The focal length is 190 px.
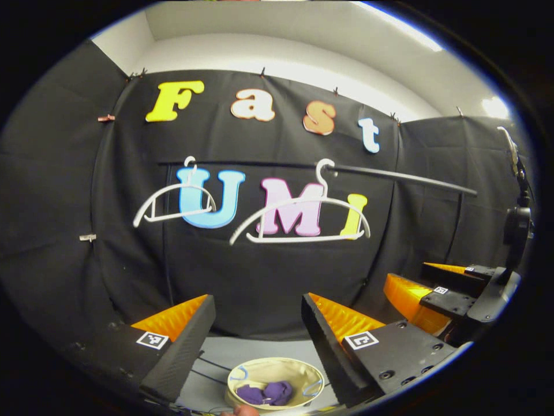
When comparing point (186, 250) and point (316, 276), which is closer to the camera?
point (186, 250)

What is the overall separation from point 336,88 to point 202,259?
4.823 ft

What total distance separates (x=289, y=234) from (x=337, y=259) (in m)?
0.36

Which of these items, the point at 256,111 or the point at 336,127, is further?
the point at 336,127

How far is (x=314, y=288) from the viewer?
996 mm

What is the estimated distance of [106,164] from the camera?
62.6 cm

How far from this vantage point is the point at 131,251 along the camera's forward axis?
74.7 cm

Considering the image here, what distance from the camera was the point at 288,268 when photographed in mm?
942

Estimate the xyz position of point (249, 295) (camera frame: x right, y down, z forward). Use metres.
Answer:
(-0.143, 0.544, 0.897)

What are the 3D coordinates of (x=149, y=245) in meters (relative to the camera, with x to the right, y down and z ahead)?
(-0.661, 0.226, 0.781)

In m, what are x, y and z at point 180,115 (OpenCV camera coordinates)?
(-0.476, -0.542, 0.732)

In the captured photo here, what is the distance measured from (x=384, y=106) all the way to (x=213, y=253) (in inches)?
68.54

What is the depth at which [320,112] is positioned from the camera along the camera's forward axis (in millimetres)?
931

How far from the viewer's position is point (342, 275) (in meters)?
1.05

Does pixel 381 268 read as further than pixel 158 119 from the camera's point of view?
Yes

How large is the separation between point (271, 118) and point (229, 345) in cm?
150.8

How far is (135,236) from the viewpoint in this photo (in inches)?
29.72

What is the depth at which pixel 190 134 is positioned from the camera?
76.7 centimetres

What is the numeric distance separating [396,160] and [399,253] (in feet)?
2.43

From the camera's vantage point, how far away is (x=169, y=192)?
0.77m

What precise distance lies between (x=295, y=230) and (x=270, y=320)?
2.113 feet
